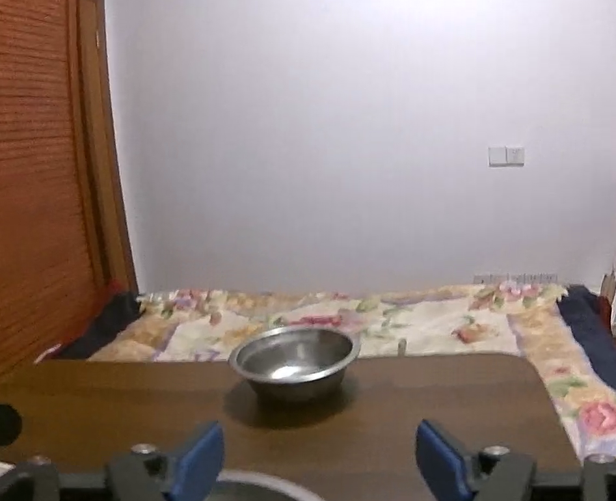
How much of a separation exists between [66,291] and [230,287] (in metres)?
1.17

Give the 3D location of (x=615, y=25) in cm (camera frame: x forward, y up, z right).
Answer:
(174.4, 112.0, 141.5)

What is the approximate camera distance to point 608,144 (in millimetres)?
1877

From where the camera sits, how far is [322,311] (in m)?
1.45

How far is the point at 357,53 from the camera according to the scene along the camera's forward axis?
2.06 metres

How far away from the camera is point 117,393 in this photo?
48.6cm

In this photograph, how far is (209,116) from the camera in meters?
2.25

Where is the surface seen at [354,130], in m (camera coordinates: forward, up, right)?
(2.133, 0.547, 0.208)

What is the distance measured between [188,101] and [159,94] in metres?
0.17

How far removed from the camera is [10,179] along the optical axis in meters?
1.08

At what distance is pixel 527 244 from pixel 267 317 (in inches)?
51.59

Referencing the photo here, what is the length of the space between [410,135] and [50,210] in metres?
1.51

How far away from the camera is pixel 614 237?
1944 millimetres

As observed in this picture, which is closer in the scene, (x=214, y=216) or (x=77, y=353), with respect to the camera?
(x=77, y=353)

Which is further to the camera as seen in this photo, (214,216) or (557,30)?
(214,216)

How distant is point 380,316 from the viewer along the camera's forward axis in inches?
54.05

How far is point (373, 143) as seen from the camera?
2.13 metres

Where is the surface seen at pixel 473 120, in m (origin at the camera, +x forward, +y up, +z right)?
(2.009, 0.595, 0.728)

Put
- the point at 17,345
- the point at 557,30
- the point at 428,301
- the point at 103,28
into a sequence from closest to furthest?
the point at 17,345 → the point at 428,301 → the point at 557,30 → the point at 103,28

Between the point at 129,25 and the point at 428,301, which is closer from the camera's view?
the point at 428,301

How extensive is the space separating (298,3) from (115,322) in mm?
1633

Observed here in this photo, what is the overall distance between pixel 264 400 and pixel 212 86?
2062mm

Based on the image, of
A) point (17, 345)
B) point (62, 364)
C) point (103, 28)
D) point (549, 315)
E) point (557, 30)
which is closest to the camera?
point (62, 364)
